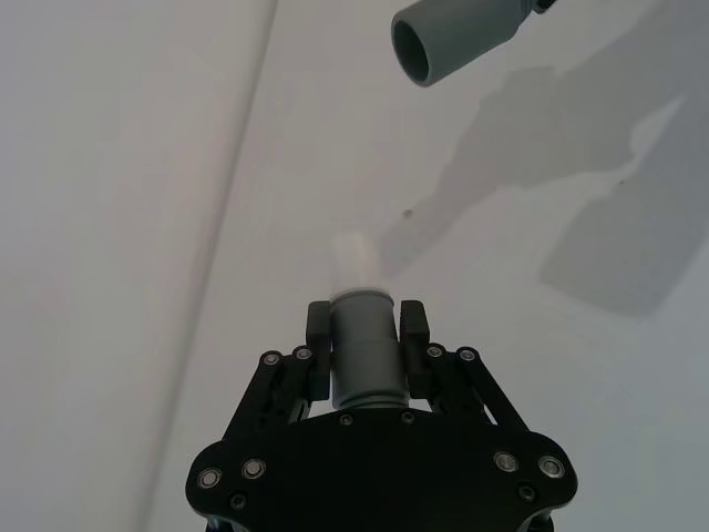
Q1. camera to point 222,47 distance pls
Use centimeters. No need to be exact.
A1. 42cm

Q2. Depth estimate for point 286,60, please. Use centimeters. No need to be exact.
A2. 39cm

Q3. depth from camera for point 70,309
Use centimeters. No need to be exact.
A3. 31cm

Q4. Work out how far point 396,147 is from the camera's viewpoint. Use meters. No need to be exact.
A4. 0.30m

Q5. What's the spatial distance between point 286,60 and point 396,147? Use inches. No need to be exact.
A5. 6in

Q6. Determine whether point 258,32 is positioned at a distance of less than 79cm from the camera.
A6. yep

